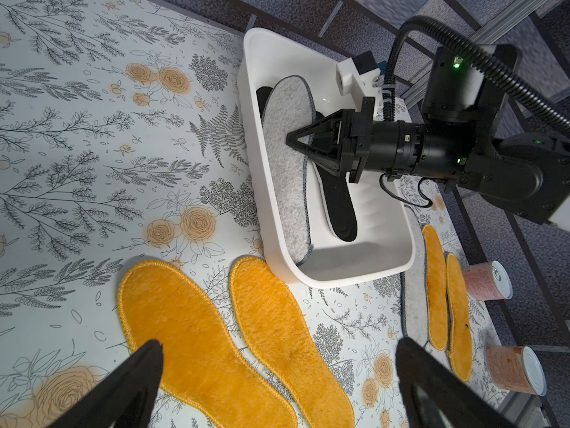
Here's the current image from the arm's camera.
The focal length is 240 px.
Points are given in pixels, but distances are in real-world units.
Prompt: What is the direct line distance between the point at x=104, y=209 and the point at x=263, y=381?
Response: That's roughly 0.23 m.

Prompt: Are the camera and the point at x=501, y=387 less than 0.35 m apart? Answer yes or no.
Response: no

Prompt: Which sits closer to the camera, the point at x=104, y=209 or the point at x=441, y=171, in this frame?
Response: Pretty sure it's the point at x=104, y=209.

